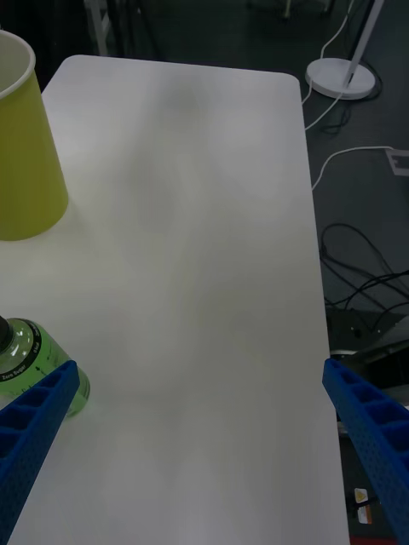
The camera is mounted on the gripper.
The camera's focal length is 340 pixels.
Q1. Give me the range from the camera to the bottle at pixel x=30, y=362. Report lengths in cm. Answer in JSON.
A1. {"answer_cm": 26.9}

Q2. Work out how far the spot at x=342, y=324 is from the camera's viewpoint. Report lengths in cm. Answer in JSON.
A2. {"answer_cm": 101.7}

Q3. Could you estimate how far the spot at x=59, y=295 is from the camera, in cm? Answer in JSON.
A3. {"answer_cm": 48.7}

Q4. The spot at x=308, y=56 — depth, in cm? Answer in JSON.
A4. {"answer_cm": 240.0}

